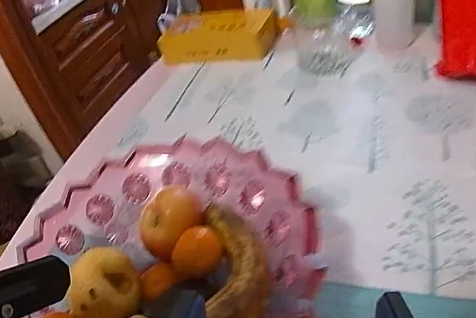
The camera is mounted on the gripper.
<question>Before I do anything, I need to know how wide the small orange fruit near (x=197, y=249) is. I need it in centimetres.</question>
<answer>The small orange fruit near (x=197, y=249): about 4.2 cm.</answer>
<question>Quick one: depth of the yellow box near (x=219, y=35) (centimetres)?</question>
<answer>Approximately 56.6 cm.</answer>
